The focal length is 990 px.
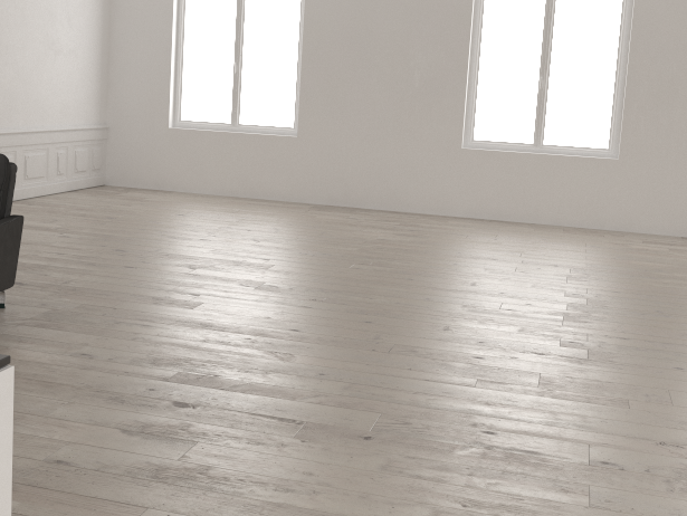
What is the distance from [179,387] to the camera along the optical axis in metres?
4.73

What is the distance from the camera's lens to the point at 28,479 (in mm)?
3545

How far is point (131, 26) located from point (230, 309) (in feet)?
24.1

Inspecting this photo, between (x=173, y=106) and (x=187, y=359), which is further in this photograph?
(x=173, y=106)

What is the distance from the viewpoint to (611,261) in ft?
30.6

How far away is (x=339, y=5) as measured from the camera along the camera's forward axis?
1194 cm

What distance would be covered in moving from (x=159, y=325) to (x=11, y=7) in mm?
6066

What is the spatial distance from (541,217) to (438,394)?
23.7ft

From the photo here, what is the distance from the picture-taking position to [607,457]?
4.23m

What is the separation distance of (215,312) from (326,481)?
2.71m

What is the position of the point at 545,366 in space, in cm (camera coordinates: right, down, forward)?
(111, 60, 556)

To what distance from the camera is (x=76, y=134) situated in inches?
475

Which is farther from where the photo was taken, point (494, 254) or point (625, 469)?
point (494, 254)

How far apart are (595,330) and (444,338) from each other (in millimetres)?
1148

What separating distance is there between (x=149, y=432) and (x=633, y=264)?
6.28 meters

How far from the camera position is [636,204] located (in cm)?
1151

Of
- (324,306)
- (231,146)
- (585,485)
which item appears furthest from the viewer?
(231,146)

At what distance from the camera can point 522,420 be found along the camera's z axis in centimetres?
462

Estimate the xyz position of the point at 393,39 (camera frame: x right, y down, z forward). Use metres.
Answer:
(0.60, -2.63, 11.85)

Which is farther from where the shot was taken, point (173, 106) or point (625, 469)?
point (173, 106)

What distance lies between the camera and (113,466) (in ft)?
12.2

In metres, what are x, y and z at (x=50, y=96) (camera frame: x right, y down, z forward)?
(-3.46, -1.91, 11.42)

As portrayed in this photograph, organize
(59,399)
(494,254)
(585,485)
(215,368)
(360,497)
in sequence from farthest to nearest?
1. (494,254)
2. (215,368)
3. (59,399)
4. (585,485)
5. (360,497)
